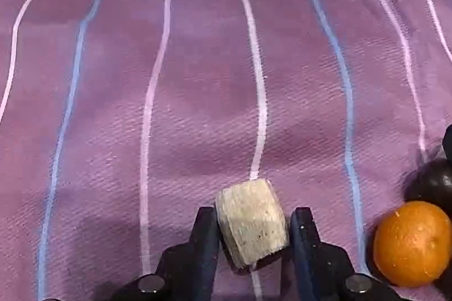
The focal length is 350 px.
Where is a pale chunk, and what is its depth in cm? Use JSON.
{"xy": [248, 209], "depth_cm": 11.7}
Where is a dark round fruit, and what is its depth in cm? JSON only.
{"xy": [439, 184], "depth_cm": 12.8}
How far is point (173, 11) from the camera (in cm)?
17.6
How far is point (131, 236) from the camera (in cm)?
12.2
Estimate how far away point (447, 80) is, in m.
0.178
